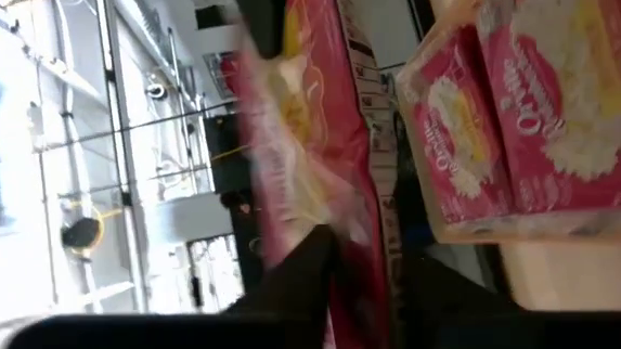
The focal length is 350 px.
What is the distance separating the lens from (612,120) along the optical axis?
158 millimetres

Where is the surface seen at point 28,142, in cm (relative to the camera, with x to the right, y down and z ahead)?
(-228.3, -25.9, 290.3)

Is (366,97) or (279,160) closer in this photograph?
(366,97)

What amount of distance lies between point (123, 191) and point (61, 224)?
58.8 cm

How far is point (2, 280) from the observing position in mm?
2589

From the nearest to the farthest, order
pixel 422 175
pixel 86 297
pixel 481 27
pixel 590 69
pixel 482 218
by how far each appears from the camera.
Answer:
1. pixel 590 69
2. pixel 481 27
3. pixel 482 218
4. pixel 422 175
5. pixel 86 297

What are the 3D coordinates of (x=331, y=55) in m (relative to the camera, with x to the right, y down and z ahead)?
(0.005, -0.031, 0.093)

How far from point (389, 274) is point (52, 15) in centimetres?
420.7

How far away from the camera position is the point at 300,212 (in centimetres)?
10.5

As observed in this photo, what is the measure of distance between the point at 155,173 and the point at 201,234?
78.8cm

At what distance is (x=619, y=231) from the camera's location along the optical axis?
16.5 centimetres

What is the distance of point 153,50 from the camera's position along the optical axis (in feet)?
13.34

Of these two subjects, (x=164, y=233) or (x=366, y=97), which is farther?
(x=164, y=233)

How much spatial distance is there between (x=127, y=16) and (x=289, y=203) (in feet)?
15.10

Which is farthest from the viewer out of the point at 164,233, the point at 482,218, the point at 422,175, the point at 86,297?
the point at 164,233

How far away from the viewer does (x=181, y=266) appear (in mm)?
3618

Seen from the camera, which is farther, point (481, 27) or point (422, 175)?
point (422, 175)

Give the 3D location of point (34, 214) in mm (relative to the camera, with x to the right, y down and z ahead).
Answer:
(-2203, 316, 2847)

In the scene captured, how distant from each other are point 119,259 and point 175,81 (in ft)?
6.83

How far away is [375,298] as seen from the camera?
0.08 meters

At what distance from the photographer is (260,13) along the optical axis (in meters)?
0.12

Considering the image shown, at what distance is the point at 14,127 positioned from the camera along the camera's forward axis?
2.83 m

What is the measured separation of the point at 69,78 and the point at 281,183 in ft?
12.84
